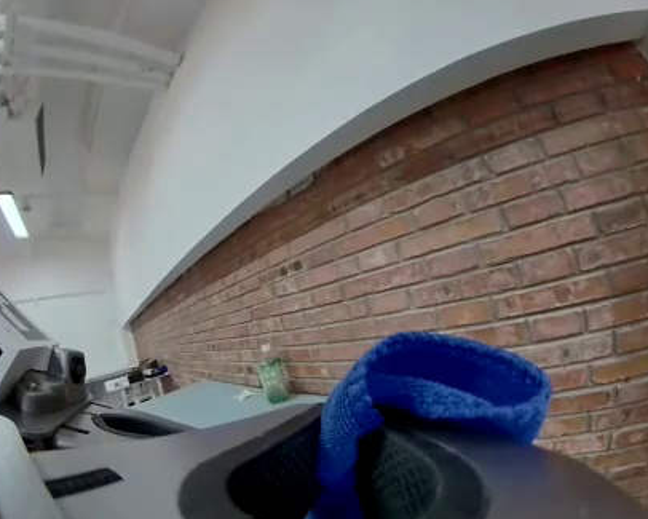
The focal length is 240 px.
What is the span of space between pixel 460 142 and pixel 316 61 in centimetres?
41.1

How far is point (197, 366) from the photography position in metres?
1.447

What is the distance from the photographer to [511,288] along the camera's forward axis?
41.3cm

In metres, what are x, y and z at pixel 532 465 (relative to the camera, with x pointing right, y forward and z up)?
(0.057, 0.038, -0.055)

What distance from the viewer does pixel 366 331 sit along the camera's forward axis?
633mm

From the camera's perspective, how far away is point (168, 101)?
1.358 m

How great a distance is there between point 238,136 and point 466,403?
0.900 m

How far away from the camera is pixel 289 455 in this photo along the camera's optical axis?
6.8cm

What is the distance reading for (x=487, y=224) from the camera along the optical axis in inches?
17.51

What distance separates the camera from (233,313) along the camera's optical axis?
1.069m

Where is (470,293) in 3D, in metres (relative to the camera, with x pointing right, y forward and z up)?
(0.315, 0.467, -0.068)

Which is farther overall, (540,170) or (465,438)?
(540,170)

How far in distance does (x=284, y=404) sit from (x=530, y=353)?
72.5cm

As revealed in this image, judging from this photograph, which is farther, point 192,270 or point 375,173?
point 192,270

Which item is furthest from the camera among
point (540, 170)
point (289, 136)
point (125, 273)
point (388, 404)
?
point (125, 273)

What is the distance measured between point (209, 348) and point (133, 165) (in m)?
2.081

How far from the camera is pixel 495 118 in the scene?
420 mm

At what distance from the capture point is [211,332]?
4.096ft

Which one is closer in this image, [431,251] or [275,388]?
[431,251]

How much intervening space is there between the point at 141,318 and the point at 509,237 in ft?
11.818

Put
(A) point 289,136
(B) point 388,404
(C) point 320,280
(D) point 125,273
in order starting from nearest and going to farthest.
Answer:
1. (B) point 388,404
2. (A) point 289,136
3. (C) point 320,280
4. (D) point 125,273

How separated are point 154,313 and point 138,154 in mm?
1530

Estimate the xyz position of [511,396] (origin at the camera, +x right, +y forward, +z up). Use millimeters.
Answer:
(79, 76, -57)
